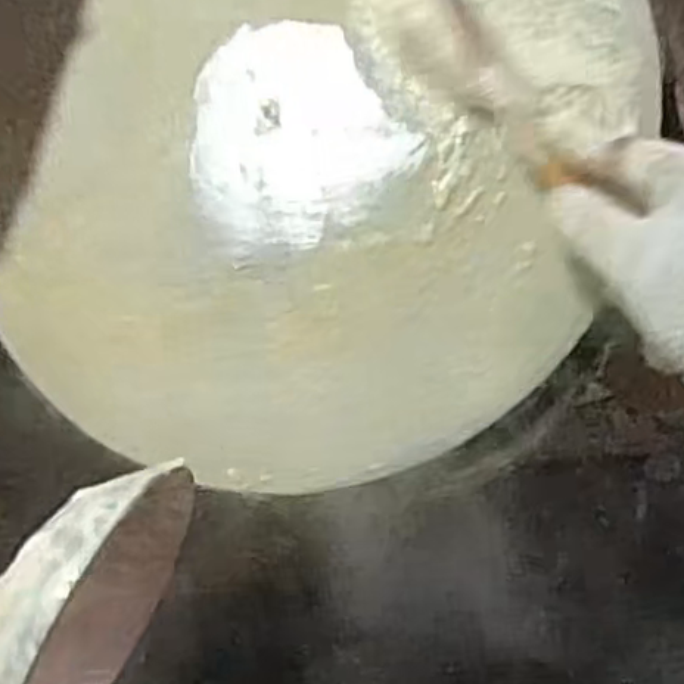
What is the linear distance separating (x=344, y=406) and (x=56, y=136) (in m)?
0.23

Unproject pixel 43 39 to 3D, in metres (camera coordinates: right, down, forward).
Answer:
(-0.165, -0.163, 0.581)

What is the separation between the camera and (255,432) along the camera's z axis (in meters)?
0.52

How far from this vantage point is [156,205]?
546 millimetres

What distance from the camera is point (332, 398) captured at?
19.89 inches

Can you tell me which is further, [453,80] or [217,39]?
[217,39]

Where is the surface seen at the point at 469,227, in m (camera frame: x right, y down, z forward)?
(0.065, -0.055, 0.507)

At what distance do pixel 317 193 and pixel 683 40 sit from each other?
34.75 inches

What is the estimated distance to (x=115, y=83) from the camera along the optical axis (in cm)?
56.8

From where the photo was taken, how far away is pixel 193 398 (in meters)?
0.53

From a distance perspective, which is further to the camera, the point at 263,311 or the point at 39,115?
the point at 39,115

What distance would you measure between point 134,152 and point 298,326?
0.14 m

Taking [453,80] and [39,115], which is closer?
[453,80]

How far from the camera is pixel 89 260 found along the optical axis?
1.818 ft

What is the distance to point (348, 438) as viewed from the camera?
503 millimetres

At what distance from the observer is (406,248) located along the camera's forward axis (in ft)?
1.68

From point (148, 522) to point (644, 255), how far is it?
0.24m

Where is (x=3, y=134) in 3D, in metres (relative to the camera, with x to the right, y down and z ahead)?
(-0.188, -0.111, 0.575)

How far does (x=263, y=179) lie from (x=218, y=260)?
4.9 cm

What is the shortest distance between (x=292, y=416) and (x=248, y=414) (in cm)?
2.5

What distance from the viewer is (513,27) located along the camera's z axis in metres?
0.53
